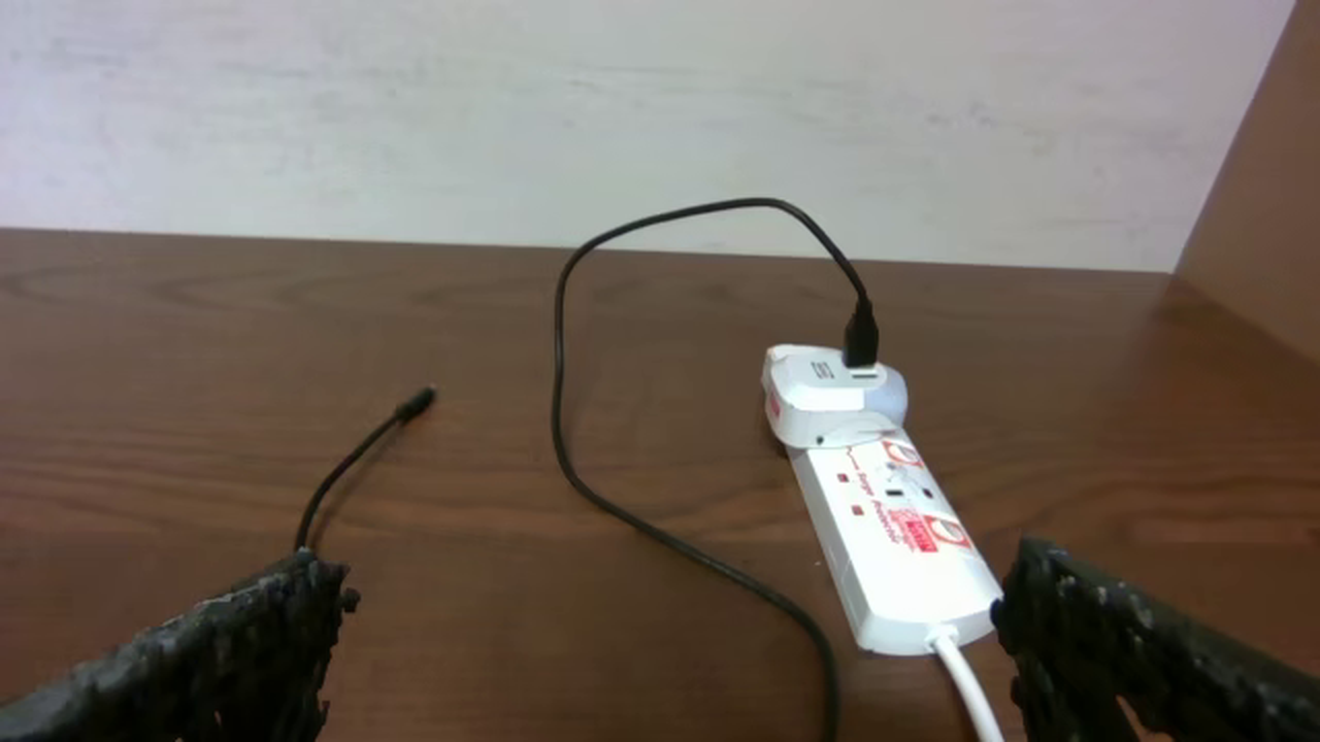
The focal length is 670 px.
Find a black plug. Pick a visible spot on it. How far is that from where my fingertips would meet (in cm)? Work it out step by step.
Where the fingertips would meet: pixel (652, 613), depth ≈ 9.5 cm
Black plug: pixel (863, 332), depth ≈ 34.1 cm
Ahead = object depth - fingertip depth = 34.1 - 9.5 = 24.6 cm
Right of the fingertips ≈ 10.7 cm
Down from the fingertips ≈ -5.3 cm
Distance = √(ahead² + right² + down²) = √(24.6² + 10.7² + (-5.3)²) = 27.3 cm
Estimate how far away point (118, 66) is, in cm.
51.0
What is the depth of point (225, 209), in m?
0.570
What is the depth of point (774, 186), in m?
0.583
